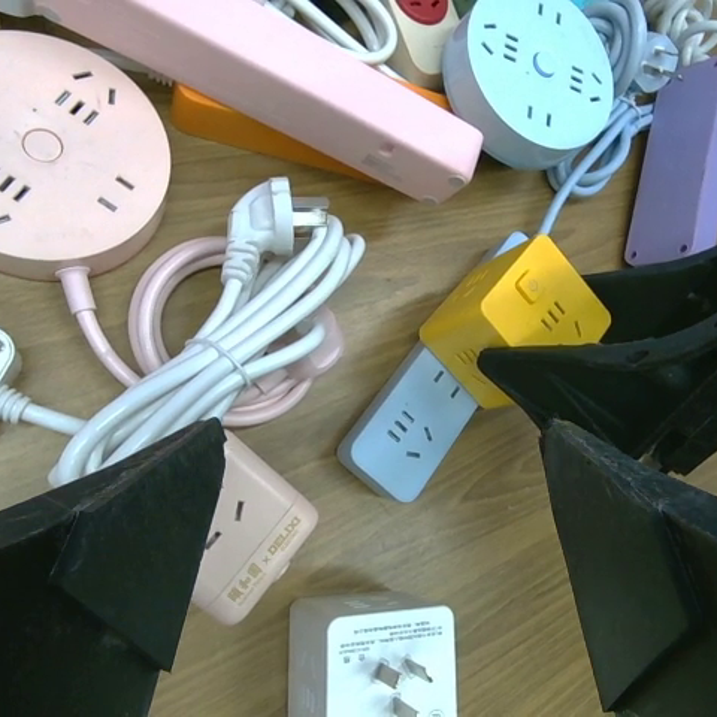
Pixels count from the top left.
[request] If a grayscale depth render shows close things white and distant things black, which would be blacker, the long pink strip at 298,82 or the purple strip at 686,157?
[reply] the purple strip
[request] A person stands across from the camera looking straight at it. To that person, is the long pink strip at 298,82 on the left or right side of the round pink socket at 36,150?
[reply] left
[request] If the pink adapter at 250,535 swapped spots with whatever lies at the centre of the frame, would the centre item head right or left?
[reply] left
[request] In standard pixel coordinates, does the grey-blue socket block at 414,429 have a larger x-coordinate than the long pink strip at 298,82?
[reply] yes
[request] Adding atmospheric haze in post, where far objects fade toward gray, which of the long pink strip at 298,82 or the purple strip at 686,157 would fade more toward gray?
[reply] the purple strip
[request] Would denying that the white cube plug adapter at 369,660 is to the right of the round blue socket at 537,75 be a mistake?
[reply] no
